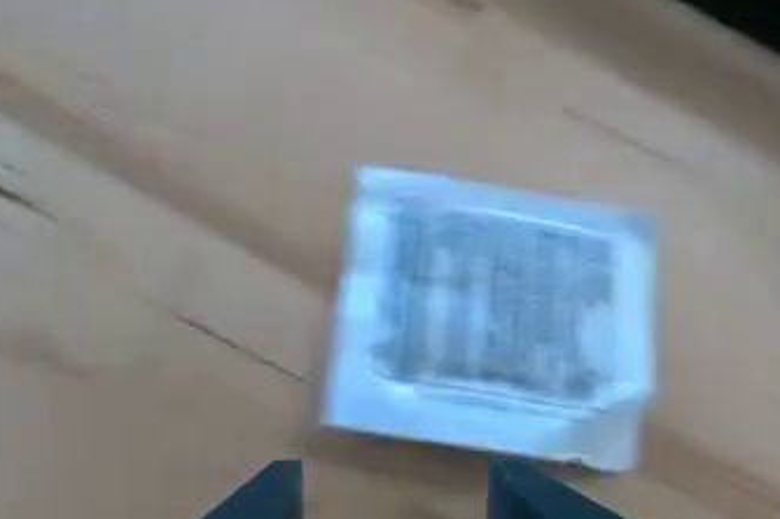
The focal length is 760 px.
<question>So how far away from us is the white printed packet in this picture? Use a full sentence.</question>
<answer>Measured from the camera, the white printed packet is 12.8 cm away.</answer>
<question>Does the end effector have to travel left to line up with the white printed packet?</question>
<answer>No</answer>
<question>To aim straight at the white printed packet, how far up or down in the end effector's frame should the gripper travel? Use a full sentence.</question>
<answer>In the gripper's frame, the white printed packet sits relative to its pointing line, up or down, at 1.3 cm up.</answer>
